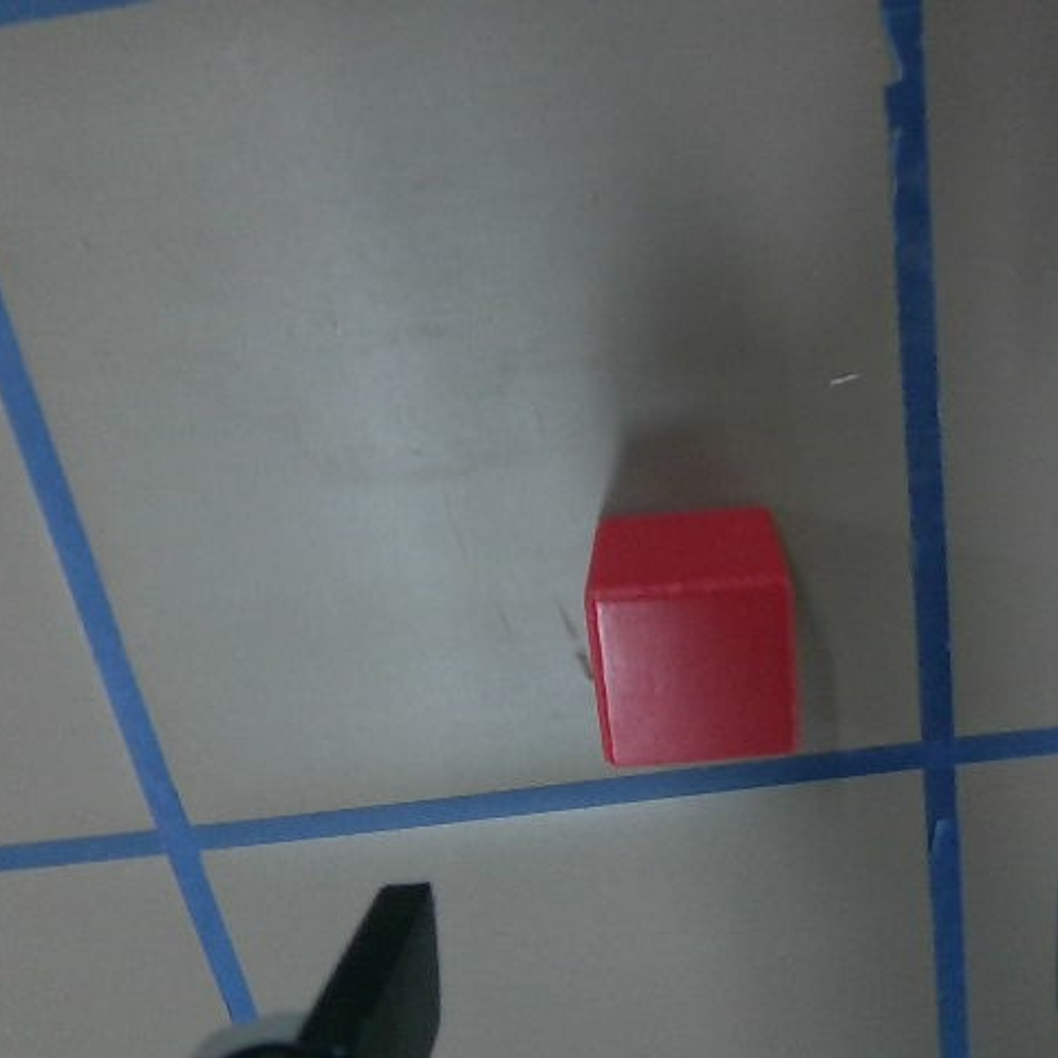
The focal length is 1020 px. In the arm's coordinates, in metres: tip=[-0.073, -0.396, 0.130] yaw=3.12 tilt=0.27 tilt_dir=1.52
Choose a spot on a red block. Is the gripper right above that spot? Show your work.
Red block: at (691, 629)
Where the gripper would land: (714, 628)
Offset right in the image ≈ -0.006 m
Offset up in the image ≈ 0.000 m
Image right, in the arm's axes = (cos(yaw), sin(yaw)) = (cos(3.12), sin(3.12)) = (-1.000, 0.022)
Image up, in the arm's axes = (-sin(yaw), cos(yaw)) = (-0.022, -1.000)
Move = offset right × image right + offset up × image up = -0.006 × (-1.000, 0.022) + 0.000 × (-0.022, -1.000) = (0.006, 0.000) m
New position = tip + move = (-0.073, -0.396) + (0.006, 0.000) = (-0.067, -0.396) m
Length of the move = √(0.006² + 0.000²) = 0.006 m
Lined up (within 0.02 m)? 0.006 < 0.02, so yes
